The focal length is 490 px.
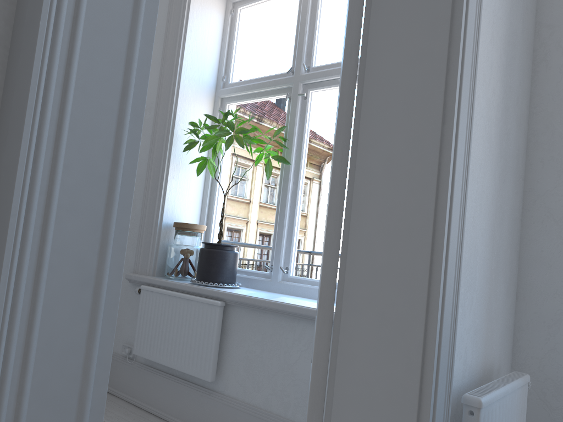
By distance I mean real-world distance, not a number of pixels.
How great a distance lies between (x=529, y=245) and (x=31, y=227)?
65.0 inches

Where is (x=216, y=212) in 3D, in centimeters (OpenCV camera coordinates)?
(-42, -2, 317)

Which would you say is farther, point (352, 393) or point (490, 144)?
point (490, 144)

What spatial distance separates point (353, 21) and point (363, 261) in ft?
1.94

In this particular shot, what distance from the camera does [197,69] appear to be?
312cm

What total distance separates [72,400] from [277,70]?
9.20 feet

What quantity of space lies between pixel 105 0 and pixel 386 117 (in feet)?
2.70

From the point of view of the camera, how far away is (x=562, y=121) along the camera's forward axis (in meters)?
1.64

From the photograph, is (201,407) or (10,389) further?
(201,407)

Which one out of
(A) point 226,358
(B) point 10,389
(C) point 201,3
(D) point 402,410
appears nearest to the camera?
(B) point 10,389

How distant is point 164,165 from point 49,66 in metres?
2.67

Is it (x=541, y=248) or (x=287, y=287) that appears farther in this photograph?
(x=287, y=287)

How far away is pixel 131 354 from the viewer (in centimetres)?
291

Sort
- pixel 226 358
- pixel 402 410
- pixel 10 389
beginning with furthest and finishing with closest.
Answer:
pixel 226 358 → pixel 402 410 → pixel 10 389

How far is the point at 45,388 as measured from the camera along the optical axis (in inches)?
15.0

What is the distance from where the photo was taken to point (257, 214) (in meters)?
2.95

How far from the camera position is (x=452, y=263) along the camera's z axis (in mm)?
1053

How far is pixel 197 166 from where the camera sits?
296cm

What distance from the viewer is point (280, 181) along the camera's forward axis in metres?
2.83

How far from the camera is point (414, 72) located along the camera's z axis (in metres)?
1.10

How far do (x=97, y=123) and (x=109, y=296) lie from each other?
148 millimetres

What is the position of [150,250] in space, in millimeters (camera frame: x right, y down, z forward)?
(-792, 213, 2945)

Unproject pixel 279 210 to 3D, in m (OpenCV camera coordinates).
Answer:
(-0.01, -0.02, 2.77)
